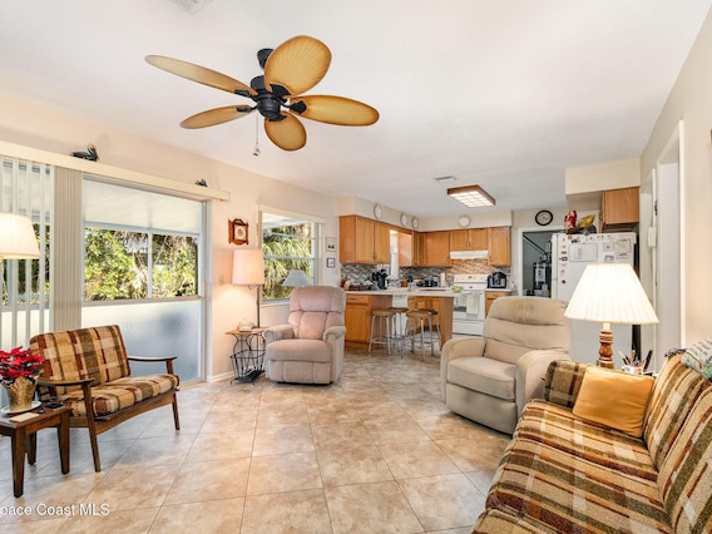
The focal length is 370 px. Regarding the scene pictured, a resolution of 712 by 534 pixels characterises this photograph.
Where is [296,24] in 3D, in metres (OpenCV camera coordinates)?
(-0.31, -1.24, 1.86)

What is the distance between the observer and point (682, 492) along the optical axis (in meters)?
1.15

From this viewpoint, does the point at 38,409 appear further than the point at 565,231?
No

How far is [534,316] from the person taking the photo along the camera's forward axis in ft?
10.1

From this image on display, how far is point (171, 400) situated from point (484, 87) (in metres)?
3.17

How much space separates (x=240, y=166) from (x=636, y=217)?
4.46m

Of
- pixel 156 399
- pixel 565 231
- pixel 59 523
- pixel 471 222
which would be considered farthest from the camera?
pixel 471 222

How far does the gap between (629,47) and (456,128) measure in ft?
4.20

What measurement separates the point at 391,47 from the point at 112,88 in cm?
193

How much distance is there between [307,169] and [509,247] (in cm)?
470

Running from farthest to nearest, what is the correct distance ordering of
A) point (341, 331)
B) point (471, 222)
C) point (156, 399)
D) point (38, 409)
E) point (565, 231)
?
point (471, 222)
point (565, 231)
point (341, 331)
point (156, 399)
point (38, 409)

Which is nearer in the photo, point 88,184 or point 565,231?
point 88,184

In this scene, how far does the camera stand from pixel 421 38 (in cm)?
200

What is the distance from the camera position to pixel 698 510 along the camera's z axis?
1.05 m

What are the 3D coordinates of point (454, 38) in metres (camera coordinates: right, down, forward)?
(0.52, -1.23, 2.00)

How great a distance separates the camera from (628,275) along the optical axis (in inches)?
81.2

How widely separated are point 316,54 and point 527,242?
713 centimetres

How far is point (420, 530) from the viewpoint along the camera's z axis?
5.58ft

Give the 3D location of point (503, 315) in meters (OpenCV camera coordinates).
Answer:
(1.29, 0.43, 3.30)

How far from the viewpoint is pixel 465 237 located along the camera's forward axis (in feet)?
25.6

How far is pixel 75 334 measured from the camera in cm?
253

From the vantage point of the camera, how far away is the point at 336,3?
172 centimetres

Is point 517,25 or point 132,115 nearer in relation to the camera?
point 517,25
